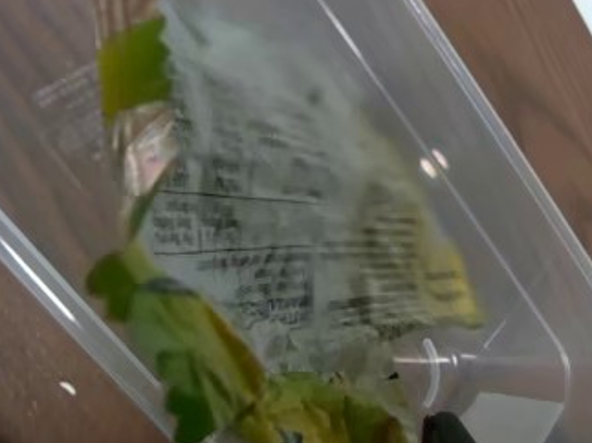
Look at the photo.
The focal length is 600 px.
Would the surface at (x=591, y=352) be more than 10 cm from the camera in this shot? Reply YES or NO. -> YES
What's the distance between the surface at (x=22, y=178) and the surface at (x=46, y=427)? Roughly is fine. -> Just about 8 cm.
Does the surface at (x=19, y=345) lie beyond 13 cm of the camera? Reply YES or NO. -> YES
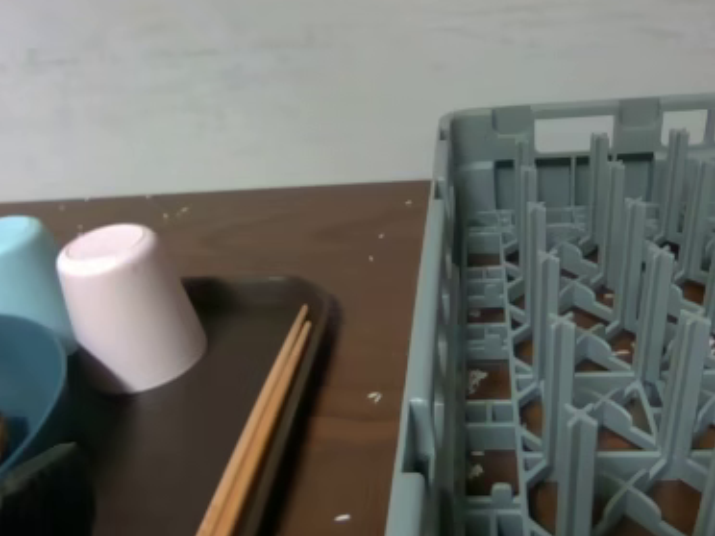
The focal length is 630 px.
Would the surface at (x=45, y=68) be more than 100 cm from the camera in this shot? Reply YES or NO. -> NO
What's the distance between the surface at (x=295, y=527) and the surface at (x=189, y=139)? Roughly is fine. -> Just about 44 cm.
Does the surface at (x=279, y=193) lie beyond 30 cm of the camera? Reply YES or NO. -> YES
